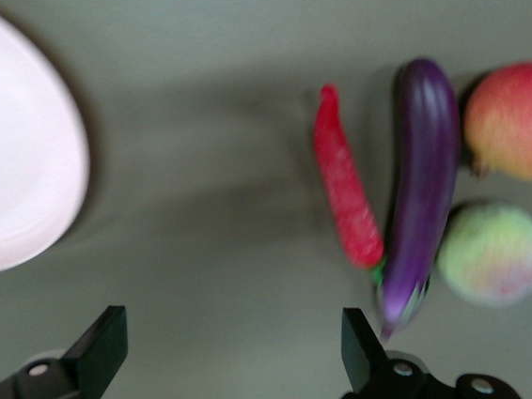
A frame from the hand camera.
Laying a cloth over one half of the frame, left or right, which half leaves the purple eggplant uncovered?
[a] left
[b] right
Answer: a
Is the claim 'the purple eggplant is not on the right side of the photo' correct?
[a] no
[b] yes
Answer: a
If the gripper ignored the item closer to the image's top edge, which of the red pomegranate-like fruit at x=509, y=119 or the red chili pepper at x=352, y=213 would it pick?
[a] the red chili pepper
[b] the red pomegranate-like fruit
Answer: a
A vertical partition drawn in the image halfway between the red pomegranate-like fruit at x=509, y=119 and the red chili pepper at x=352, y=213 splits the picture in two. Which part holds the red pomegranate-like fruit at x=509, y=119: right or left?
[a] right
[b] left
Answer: a
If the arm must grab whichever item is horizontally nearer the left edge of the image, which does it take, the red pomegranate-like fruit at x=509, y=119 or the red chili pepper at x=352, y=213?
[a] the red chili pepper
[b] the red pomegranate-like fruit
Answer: a
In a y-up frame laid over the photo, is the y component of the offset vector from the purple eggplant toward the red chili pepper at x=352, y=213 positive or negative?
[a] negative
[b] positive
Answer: a
